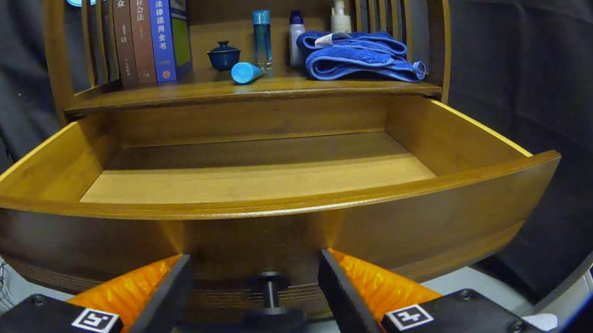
| deeper of the point at x=438, y=204 and the countertop located at x=213, y=92 | The countertop located at x=213, y=92. |
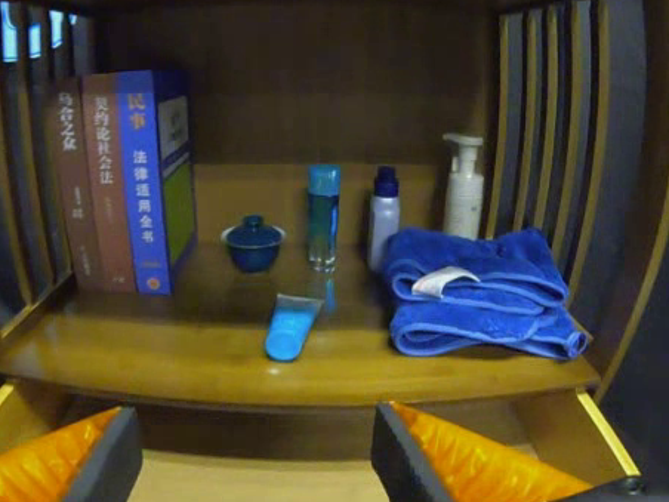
| deeper of the folded blue towel located at x=480, y=292 and the point at x=215, y=107 | The point at x=215, y=107. |
